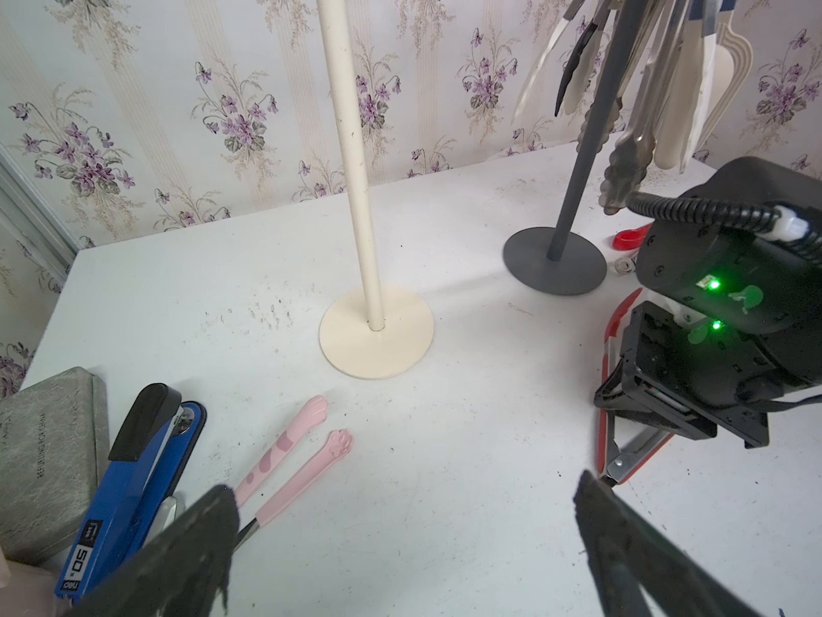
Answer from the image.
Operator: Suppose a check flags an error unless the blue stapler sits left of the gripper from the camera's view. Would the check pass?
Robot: yes
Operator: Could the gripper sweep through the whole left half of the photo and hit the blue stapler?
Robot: yes
